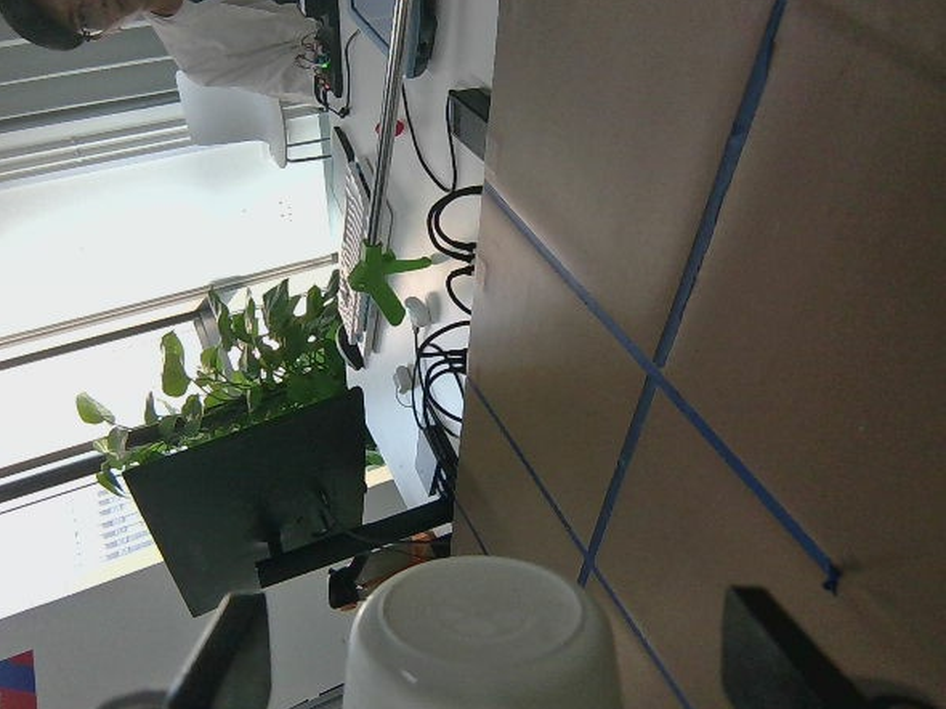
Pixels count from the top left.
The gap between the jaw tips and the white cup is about 1cm.
